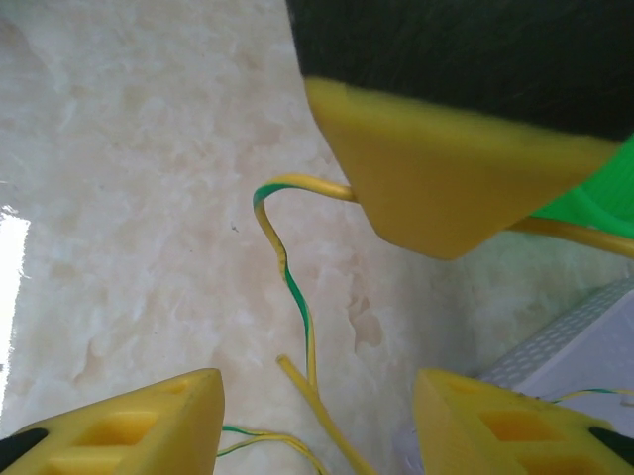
Q1. What's the approach distance from the fingertips to the green basket located at x=612, y=190, in cm?
A1. 31.6 centimeters

Q2. Is the green basket located at x=612, y=190 left or right of the gripper, and by how much, in cm?
A2. 31.0 centimeters to the right

